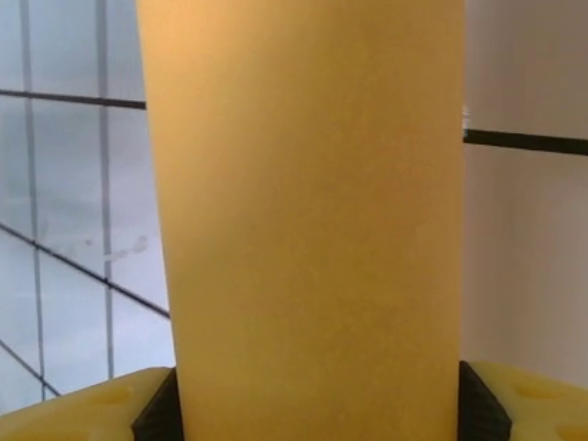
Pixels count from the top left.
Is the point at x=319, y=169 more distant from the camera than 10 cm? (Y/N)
N
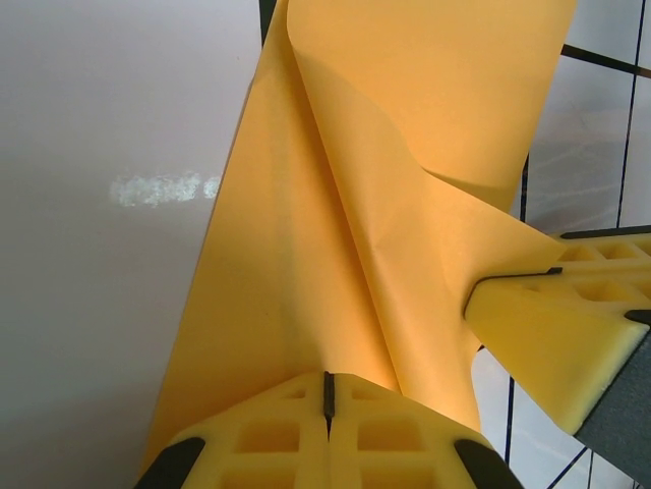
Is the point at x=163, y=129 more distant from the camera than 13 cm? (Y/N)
N
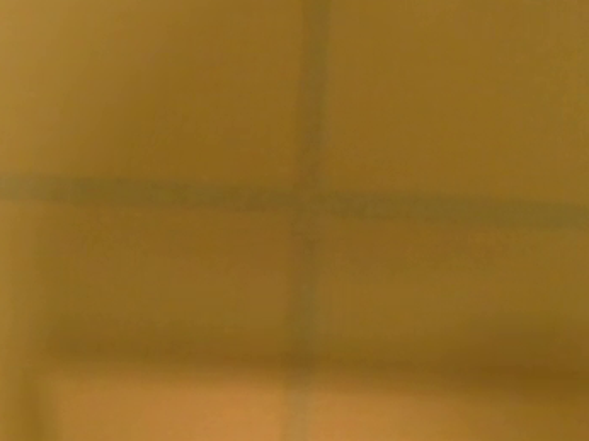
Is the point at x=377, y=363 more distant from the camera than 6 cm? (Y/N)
Y
